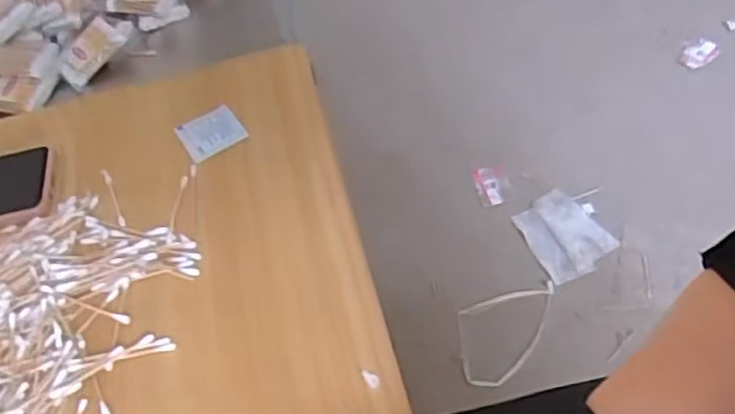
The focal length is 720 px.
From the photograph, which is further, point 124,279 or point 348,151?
point 348,151

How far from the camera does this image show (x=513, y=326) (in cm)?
104.7

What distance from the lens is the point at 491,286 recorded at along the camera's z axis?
1.091 metres

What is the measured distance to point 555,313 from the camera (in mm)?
1052

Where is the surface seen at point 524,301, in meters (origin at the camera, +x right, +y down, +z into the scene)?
(0.232, 0.139, 1.069)

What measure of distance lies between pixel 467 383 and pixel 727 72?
32.06 inches

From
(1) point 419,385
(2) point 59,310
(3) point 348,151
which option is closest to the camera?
(2) point 59,310

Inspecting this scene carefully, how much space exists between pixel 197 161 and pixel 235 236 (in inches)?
3.58

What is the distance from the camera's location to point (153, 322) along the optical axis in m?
0.495

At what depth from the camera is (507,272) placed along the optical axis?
1103 millimetres

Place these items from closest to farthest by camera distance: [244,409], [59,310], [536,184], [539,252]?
[244,409], [59,310], [539,252], [536,184]

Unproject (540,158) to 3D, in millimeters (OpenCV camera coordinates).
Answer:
(306, -86, 1278)

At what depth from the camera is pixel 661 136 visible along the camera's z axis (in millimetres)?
1288

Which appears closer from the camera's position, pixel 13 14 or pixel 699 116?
pixel 13 14

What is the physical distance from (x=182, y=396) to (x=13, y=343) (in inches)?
5.08

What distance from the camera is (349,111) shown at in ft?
4.982

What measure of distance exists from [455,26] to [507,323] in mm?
731

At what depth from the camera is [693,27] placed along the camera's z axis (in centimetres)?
140.9

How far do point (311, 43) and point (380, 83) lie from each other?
17.4 cm

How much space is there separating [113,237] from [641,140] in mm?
1015

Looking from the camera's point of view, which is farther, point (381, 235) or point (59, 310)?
point (381, 235)

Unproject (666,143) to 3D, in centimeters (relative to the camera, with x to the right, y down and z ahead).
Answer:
(52.8, -11.2, 127.7)

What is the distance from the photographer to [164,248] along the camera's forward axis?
0.536m
